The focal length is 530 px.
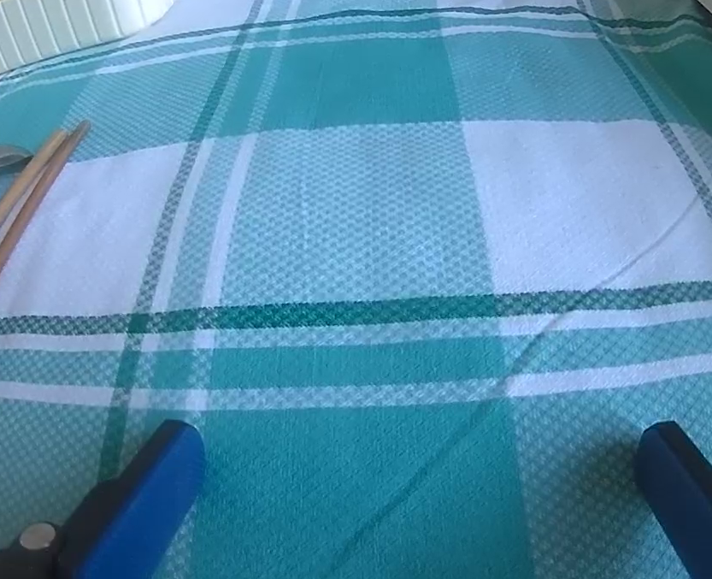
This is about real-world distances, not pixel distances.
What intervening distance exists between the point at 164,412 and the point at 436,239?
0.087 meters

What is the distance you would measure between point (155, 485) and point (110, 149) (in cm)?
15.2

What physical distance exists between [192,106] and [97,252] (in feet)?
0.258

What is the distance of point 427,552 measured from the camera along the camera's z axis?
0.322 feet

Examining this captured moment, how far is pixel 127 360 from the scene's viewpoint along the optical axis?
0.133 metres

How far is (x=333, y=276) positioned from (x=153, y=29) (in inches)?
8.44

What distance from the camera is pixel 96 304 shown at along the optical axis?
0.477ft

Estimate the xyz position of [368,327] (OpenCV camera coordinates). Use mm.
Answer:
(3, 10, 132)

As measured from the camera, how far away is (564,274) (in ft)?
0.441

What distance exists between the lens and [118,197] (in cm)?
17.3

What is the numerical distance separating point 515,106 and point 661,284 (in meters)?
0.089

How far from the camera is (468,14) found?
0.752 feet

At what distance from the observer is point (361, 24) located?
23.1 centimetres

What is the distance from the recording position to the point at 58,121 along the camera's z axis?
21.1 centimetres

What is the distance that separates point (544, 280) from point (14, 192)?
0.650ft

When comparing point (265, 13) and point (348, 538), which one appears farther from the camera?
point (265, 13)

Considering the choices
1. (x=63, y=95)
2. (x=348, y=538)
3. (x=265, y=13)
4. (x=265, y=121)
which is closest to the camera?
(x=348, y=538)

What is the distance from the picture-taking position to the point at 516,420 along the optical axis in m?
0.113

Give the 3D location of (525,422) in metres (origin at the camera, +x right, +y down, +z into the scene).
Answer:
(0.038, 0.030, 0.112)

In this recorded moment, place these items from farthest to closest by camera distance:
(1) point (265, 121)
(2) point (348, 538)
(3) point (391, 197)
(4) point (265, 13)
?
(4) point (265, 13) → (1) point (265, 121) → (3) point (391, 197) → (2) point (348, 538)

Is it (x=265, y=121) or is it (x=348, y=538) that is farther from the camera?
(x=265, y=121)

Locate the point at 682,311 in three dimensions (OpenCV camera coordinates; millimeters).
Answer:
(88, 7, 123)

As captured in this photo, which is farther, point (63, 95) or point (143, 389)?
point (63, 95)
